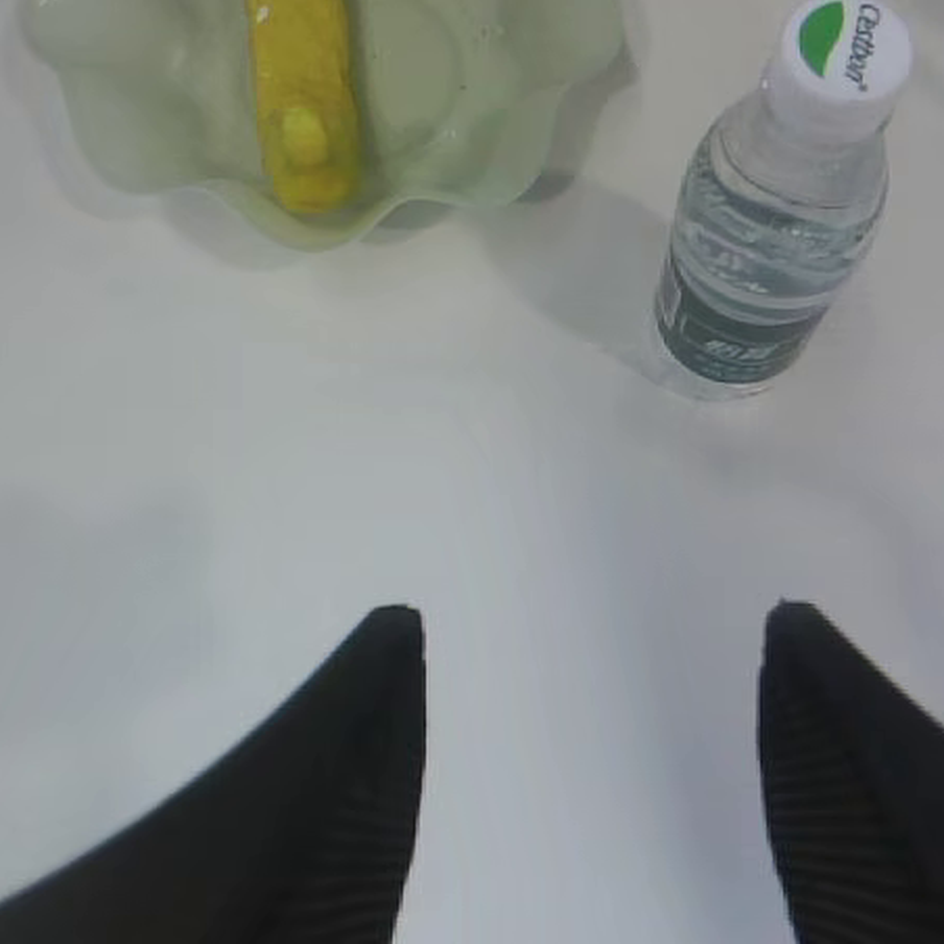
Determine the physical width of the bottle at (767,234). 0.056 metres
So how far away from us is the bottle at (767,234) in this picture? 0.284 metres
Estimate, in the real 3D scene, the distance from the bottle at (767,234) to the banana at (299,49). 0.215 metres
